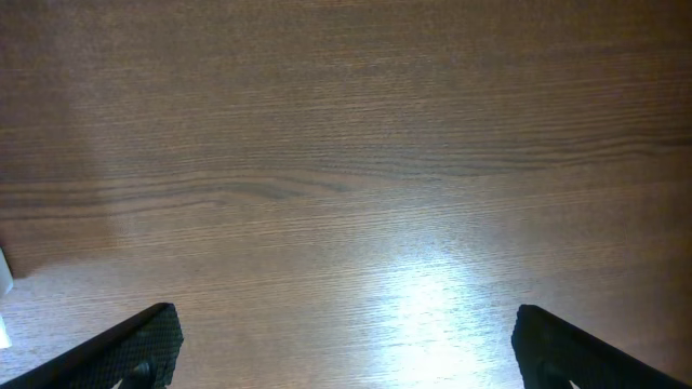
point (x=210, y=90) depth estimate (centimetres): 25.4
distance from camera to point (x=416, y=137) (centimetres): 27.9
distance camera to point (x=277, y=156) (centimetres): 27.1
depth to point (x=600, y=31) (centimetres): 27.3
